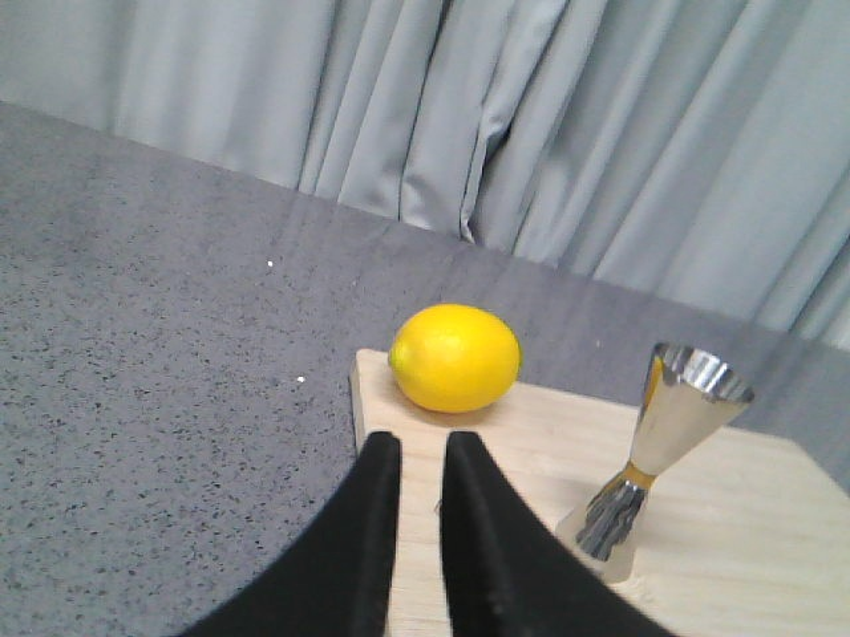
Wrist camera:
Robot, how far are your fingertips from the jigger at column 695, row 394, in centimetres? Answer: 20.1 centimetres.
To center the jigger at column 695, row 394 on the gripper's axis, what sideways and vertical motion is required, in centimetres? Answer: Right by 11.7 centimetres / down by 6.8 centimetres.
